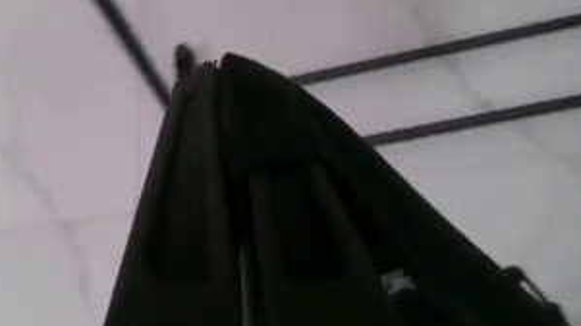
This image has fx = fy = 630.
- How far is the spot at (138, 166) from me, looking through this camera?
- Approx. 41.6in
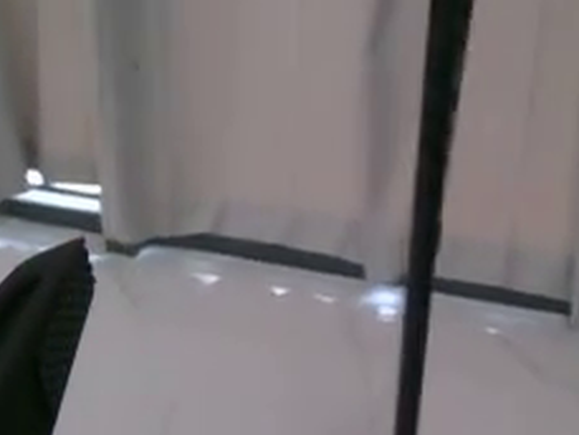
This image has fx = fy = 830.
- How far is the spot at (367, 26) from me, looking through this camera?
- Approx. 56.4in
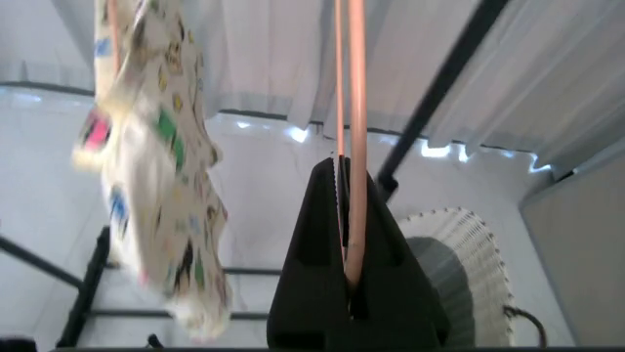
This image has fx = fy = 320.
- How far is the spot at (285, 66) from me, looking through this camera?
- Approx. 47.0in
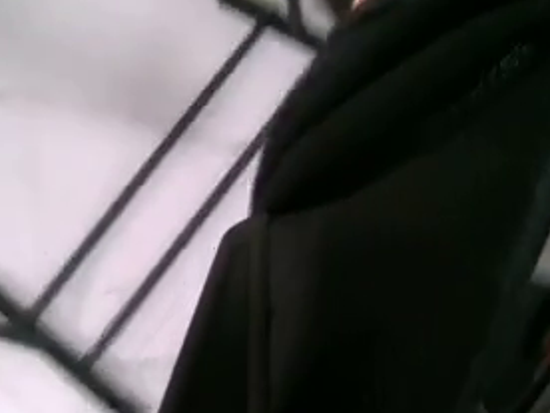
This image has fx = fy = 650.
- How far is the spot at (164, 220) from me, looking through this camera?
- Approx. 43.7in
